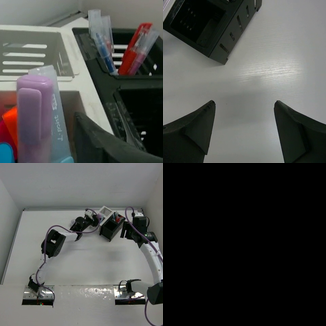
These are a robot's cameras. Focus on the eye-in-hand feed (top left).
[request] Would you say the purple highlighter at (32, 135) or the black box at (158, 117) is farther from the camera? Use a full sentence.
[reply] Out of the purple highlighter at (32, 135) and the black box at (158, 117), the one further from the camera is the black box.
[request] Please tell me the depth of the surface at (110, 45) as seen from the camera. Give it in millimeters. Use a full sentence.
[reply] From where the picture was taken, the surface at (110, 45) is about 270 mm away.
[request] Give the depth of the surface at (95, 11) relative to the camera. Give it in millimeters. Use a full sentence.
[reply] The camera is separated from the surface at (95, 11) by 255 mm.
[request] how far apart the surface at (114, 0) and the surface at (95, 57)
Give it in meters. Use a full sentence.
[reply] The actual distance between the surface at (114, 0) and the surface at (95, 57) is close to 0.421 m.
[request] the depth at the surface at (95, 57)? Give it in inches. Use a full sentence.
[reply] From the lens, the surface at (95, 57) is about 9.3 in away.
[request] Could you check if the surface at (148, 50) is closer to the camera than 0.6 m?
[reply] yes
